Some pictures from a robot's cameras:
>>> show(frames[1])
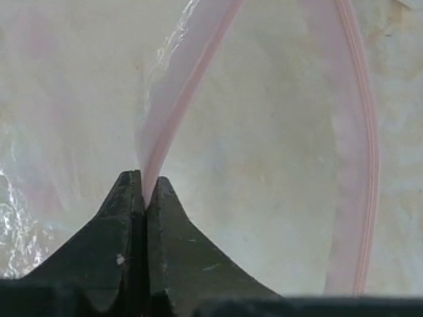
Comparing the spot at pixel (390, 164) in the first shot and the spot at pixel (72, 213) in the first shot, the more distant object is the spot at pixel (390, 164) in the first shot.
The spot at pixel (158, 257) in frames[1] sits 0.09 meters from the camera.
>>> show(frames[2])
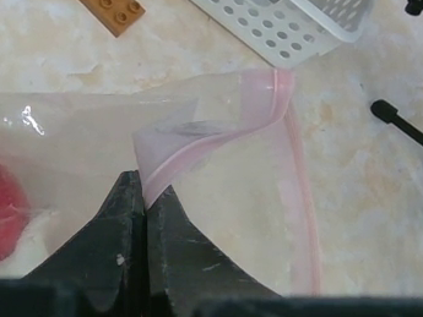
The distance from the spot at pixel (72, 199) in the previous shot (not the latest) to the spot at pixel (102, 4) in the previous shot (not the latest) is 0.11 meters.
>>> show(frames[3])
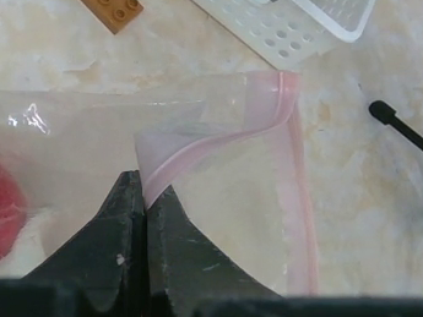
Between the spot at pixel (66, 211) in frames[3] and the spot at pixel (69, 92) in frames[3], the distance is 0.09 meters.
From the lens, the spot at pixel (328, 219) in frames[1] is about 0.36 meters away.
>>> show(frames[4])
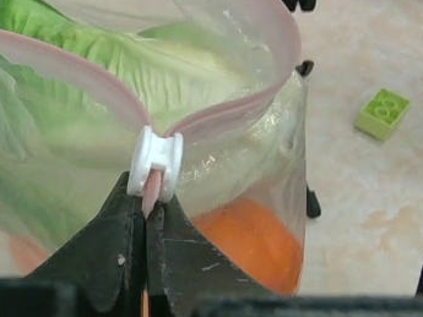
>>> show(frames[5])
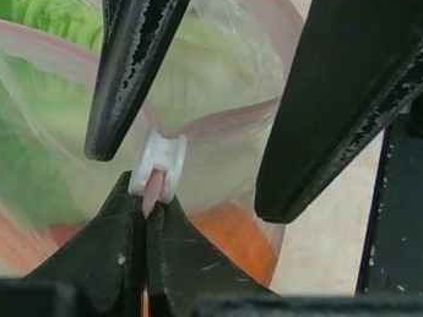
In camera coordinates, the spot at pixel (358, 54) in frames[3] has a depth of 0.52 meters.
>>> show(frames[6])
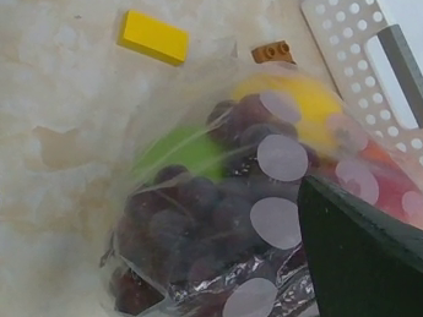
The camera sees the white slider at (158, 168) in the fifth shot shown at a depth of 0.12 meters.
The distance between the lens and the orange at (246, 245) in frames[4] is 0.18 meters.
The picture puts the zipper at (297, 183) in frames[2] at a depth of 0.43 meters.
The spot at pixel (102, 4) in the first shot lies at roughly 0.30 meters from the camera.
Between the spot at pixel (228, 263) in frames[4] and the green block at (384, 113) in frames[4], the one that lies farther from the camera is the green block at (384, 113) in frames[4].
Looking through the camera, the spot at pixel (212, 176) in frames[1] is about 0.33 meters away.
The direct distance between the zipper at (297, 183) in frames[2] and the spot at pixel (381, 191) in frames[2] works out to 0.09 meters.
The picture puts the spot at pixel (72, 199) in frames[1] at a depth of 0.29 meters.
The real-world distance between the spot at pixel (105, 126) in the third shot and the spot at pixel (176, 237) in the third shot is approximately 0.26 meters.
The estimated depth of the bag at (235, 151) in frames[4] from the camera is 0.17 meters.
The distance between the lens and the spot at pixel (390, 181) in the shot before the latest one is 0.45 meters.
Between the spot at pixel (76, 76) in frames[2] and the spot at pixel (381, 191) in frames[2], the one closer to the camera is the spot at pixel (76, 76) in frames[2].
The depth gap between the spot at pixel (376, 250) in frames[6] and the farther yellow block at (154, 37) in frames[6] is 0.28 meters.
